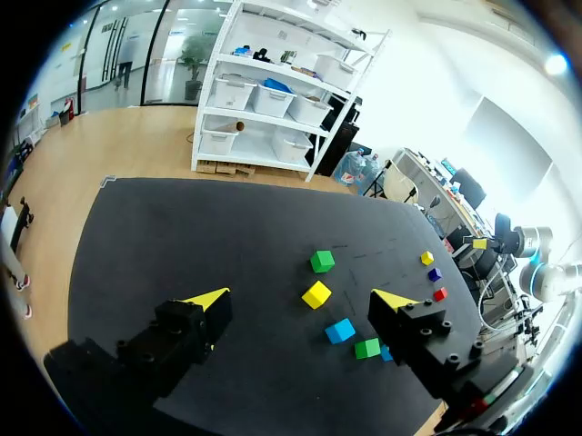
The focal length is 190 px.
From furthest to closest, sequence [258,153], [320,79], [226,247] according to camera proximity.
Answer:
[258,153] > [320,79] > [226,247]

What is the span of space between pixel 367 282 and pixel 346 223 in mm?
165

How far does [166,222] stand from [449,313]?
0.78 metres

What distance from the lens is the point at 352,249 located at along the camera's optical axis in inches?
16.78

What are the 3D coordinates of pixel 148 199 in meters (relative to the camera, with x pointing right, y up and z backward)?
(-0.289, 0.043, -0.281)

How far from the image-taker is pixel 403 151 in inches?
96.96

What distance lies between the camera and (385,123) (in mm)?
2266

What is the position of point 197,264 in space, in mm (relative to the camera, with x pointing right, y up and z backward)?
(-156, -66, -258)

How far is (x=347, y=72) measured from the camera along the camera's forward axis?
107.4 cm

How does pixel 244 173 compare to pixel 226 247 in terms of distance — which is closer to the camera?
pixel 226 247

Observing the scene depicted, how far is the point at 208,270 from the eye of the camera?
26.2 centimetres

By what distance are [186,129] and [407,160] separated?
3268 mm

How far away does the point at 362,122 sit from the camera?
2215mm

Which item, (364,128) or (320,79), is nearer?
(320,79)

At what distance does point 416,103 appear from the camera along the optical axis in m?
2.03

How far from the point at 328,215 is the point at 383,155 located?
2.73m

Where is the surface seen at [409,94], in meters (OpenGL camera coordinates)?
(1.558, 1.802, -1.931)

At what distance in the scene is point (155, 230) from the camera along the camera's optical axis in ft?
0.84

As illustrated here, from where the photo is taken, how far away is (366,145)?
2508 mm

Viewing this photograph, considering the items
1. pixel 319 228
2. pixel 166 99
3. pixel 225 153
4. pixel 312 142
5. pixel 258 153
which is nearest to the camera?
pixel 319 228

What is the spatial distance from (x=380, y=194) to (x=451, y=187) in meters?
1.26

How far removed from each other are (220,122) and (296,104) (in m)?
0.63
